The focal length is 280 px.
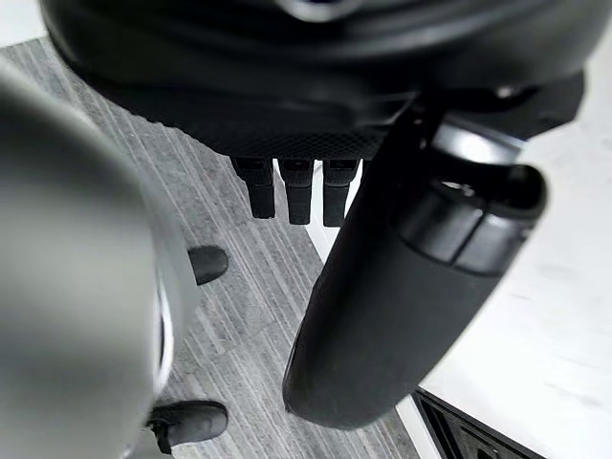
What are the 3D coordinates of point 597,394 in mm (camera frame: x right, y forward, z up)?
(213, 219, -116)

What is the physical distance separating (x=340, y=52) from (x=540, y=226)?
0.713 feet

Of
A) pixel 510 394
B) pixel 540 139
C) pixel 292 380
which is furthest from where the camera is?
pixel 510 394

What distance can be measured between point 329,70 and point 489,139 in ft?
0.09

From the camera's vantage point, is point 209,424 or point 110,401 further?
point 209,424

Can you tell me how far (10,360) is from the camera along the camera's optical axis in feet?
0.26

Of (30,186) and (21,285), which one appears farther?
(30,186)

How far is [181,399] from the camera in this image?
53.9 centimetres

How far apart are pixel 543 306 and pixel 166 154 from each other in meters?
0.61

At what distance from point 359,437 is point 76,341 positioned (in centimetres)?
69.4

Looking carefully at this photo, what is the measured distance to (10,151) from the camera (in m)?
0.13

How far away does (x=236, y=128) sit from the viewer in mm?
63

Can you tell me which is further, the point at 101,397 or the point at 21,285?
the point at 101,397

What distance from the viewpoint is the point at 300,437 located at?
1.987ft

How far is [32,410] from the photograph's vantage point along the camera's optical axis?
0.274 ft

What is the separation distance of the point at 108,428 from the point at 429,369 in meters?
0.14

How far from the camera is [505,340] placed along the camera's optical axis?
277 mm

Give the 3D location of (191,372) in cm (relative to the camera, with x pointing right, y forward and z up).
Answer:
(-24.5, 54.7, -24.4)

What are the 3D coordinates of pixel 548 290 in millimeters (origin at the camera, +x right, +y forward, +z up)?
(170, 215, -34)

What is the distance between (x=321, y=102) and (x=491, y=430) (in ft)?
1.54

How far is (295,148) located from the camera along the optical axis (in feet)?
0.26

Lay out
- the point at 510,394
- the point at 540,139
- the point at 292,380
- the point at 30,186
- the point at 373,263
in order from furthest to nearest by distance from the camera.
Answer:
1. the point at 510,394
2. the point at 540,139
3. the point at 30,186
4. the point at 292,380
5. the point at 373,263

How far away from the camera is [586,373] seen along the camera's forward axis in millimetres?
219
